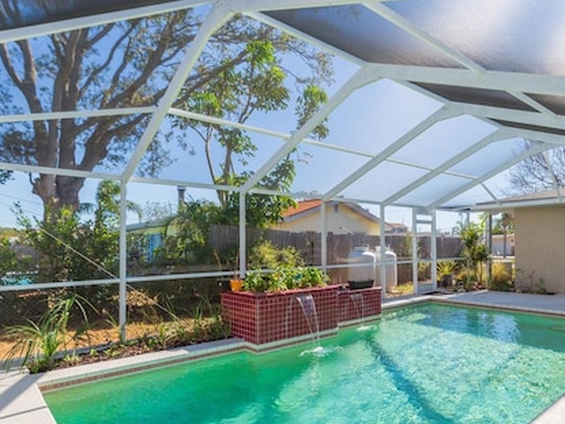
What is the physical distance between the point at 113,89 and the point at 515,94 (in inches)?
224

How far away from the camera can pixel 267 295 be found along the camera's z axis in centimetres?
803

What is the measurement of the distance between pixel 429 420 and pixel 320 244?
7.49m

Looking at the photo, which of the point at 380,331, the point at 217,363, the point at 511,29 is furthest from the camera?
the point at 380,331

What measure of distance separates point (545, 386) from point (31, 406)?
6.66m

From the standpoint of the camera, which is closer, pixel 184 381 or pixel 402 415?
pixel 402 415

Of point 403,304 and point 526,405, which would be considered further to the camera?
point 403,304

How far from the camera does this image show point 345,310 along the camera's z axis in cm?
968

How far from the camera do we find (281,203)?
11010 millimetres

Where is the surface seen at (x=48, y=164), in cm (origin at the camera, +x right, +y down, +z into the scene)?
(-377, -75, 732)

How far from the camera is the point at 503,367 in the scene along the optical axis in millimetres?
6148

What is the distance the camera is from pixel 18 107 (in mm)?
5785

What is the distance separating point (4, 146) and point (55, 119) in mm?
881

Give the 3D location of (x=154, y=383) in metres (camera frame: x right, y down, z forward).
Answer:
(-1.88, 2.59, 6.22)

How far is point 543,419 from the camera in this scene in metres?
3.48

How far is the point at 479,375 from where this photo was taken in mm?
5860

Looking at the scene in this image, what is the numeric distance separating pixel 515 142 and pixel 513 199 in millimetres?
3756

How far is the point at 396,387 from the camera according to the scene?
5615 millimetres

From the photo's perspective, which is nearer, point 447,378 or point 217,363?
point 447,378

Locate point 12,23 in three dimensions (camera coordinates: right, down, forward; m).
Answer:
(-2.54, -1.78, 4.43)

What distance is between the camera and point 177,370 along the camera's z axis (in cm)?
677

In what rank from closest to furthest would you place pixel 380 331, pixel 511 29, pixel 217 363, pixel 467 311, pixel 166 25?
1. pixel 511 29
2. pixel 166 25
3. pixel 217 363
4. pixel 380 331
5. pixel 467 311

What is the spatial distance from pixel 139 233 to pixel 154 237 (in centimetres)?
32
